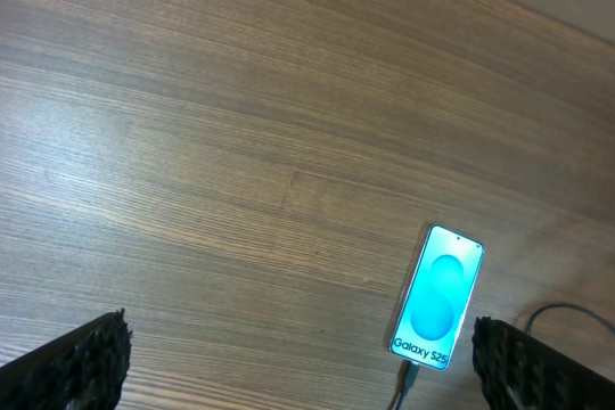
Operator: For alignment with the phone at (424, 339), would you move the gripper left or right?
Robot: Right.
Operator: Would moving the gripper 32 cm in its pointing direction leave it still before the phone? Write 1 for yes and 0 for no.
Robot: 0
Operator: How far up or down in the gripper frame must the TCP shift to be aligned with the phone?
Robot: Down 23.0 cm.
